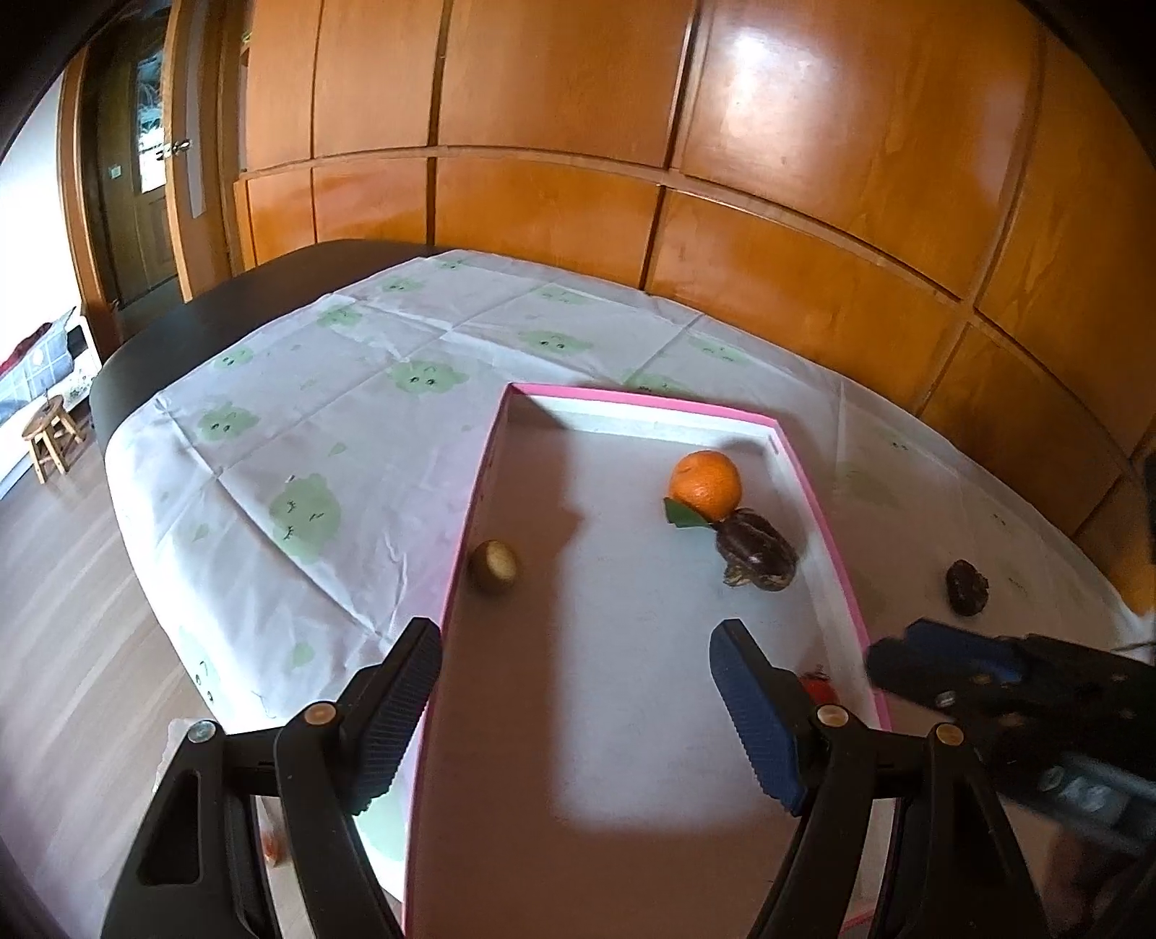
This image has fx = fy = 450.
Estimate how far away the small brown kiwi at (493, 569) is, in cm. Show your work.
True span: about 2.2 cm
Opposite edges: (476, 547), (508, 588)
Span in pixels = sqrt((508 - 476)^2 + (588 - 547)^2) = 52 px
Depth = focal length * true span / span in pixels = 450 * 2.2 / 52 = 19.0 cm
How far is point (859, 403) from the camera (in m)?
0.399
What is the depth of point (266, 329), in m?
0.368
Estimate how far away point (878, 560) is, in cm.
24.8
